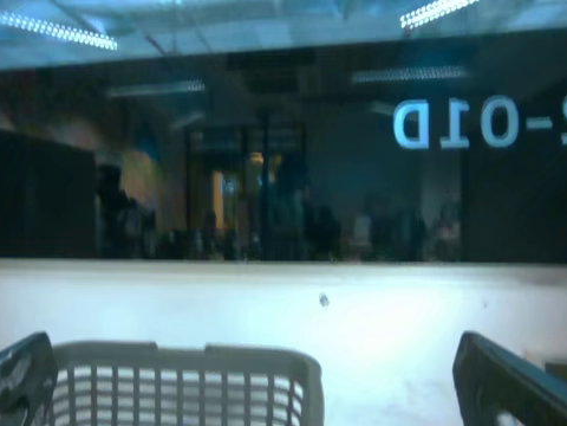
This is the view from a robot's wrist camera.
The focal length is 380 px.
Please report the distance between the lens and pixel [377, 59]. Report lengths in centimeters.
Its depth is about 75 centimeters.
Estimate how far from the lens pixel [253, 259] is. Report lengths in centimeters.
78 centimeters from the camera.
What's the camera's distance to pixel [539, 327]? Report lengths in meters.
The depth is 0.68 meters.
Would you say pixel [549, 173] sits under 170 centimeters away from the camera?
Yes
